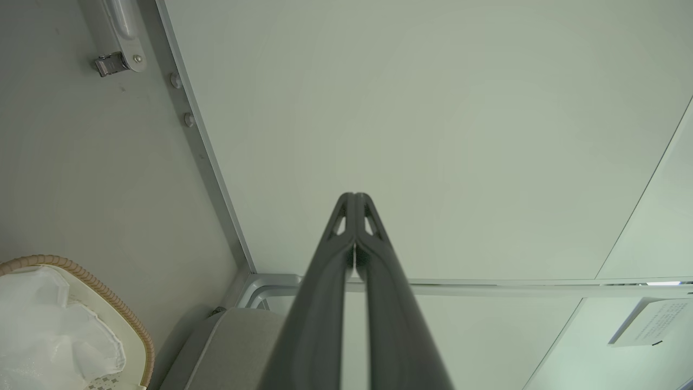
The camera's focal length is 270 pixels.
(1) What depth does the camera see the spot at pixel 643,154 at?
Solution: 55 cm
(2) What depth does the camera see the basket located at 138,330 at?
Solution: 38 cm
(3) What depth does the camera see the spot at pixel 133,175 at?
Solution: 52 cm
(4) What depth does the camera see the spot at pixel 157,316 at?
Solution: 59 cm
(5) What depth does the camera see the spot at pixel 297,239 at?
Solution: 83 cm
